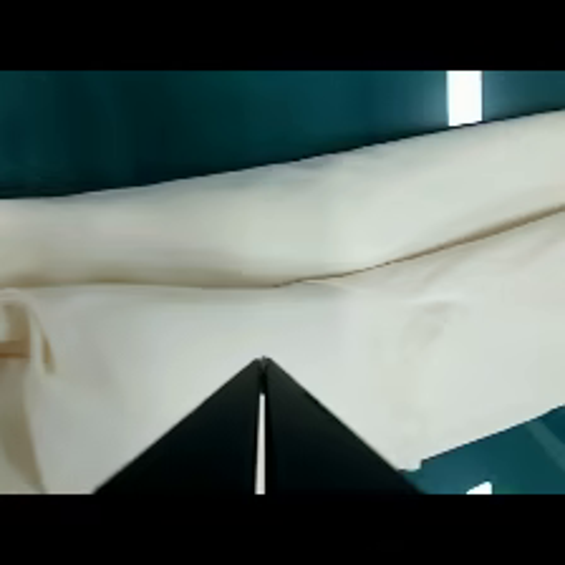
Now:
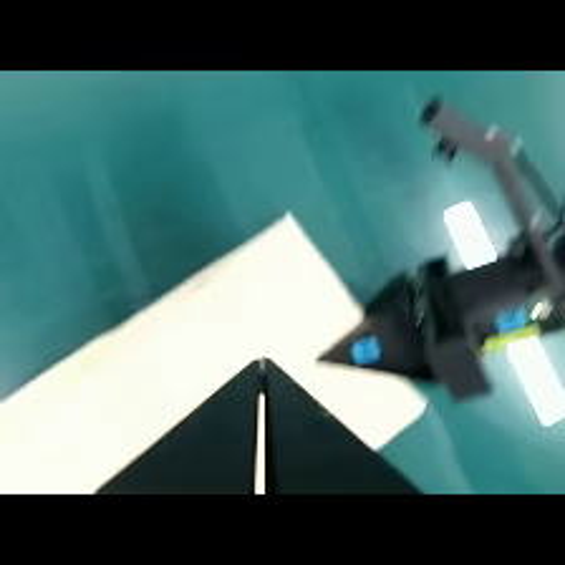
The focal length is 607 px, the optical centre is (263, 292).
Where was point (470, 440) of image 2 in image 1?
out of view
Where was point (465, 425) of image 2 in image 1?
out of view
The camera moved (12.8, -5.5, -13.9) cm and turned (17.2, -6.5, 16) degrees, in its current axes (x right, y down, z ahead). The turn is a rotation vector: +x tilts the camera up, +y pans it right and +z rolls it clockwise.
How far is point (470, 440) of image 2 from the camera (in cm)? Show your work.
Same point in image 1: out of view, so can't triangulate
Estimated depth ≈ 52.2 cm
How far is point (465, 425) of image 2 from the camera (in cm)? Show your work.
Same point in image 1: out of view, so can't triangulate
Estimated depth ≈ 52.4 cm
